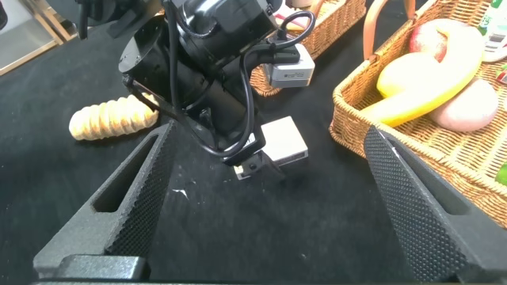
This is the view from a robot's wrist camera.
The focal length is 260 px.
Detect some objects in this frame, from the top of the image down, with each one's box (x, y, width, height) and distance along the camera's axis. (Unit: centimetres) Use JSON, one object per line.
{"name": "wicker basket", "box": [330, 0, 177, 228], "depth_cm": 29.3}
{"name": "wicker basket", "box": [250, 0, 116, 97], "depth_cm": 41.5}
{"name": "red apple", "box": [410, 19, 57, 44], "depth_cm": 34.5}
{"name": "yellow banana", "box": [361, 25, 123, 102], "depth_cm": 30.2}
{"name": "pink potato", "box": [429, 78, 70, 53], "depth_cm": 29.1}
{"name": "green fruit", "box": [495, 163, 12, 23], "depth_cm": 24.0}

